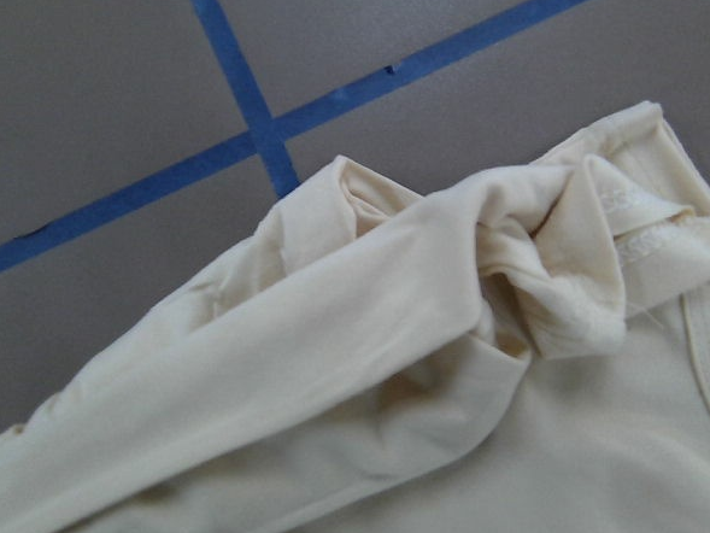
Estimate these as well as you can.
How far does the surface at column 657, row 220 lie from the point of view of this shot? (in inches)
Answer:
7 in
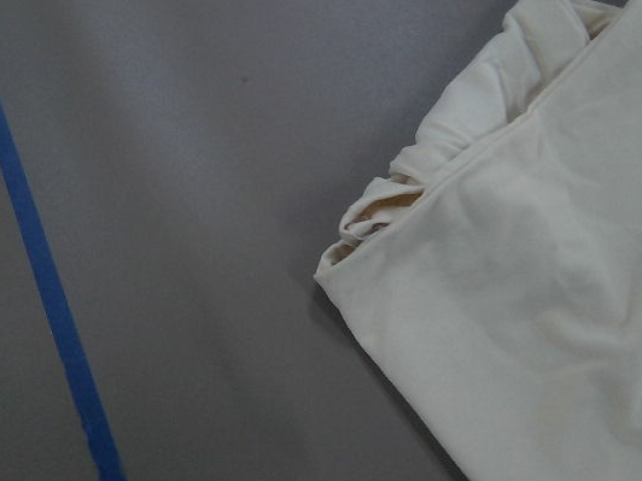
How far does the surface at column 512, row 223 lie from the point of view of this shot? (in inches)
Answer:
10 in
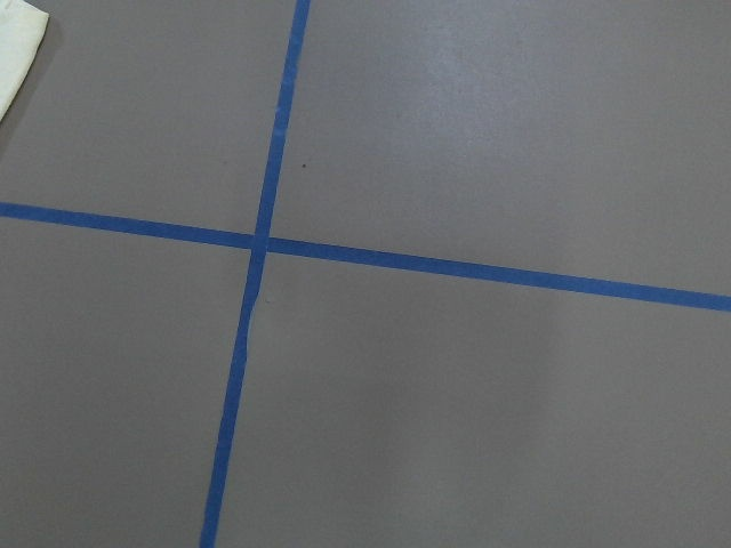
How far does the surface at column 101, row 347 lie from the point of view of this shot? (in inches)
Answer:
14 in
